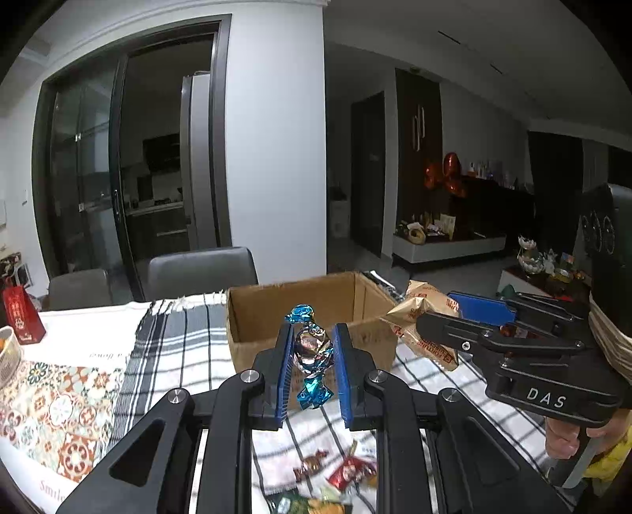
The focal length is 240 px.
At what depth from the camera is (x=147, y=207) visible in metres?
2.82

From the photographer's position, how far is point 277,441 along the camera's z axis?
10.74 inches

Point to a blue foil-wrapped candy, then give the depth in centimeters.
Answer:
(312,352), 11.7 centimeters

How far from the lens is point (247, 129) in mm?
1163

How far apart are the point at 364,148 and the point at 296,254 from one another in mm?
2217

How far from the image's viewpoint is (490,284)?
218.1 cm

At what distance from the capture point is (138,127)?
7.703 feet

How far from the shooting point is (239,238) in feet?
4.56

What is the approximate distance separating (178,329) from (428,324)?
55.8cm

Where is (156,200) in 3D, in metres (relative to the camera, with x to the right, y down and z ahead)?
(-2.316, -1.007, 2.947)

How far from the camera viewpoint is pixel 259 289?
15.20 inches

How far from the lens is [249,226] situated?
1381 mm

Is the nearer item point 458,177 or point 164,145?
point 458,177

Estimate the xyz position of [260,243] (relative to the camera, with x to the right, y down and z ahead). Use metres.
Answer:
(-0.315, -0.152, 1.441)

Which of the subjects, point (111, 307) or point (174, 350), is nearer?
point (174, 350)

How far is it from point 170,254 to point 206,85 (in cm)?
120.2

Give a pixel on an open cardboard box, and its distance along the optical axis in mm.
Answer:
(253,316), 401 mm

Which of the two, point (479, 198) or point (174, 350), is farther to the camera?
point (479, 198)

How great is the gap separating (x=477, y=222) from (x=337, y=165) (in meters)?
2.21
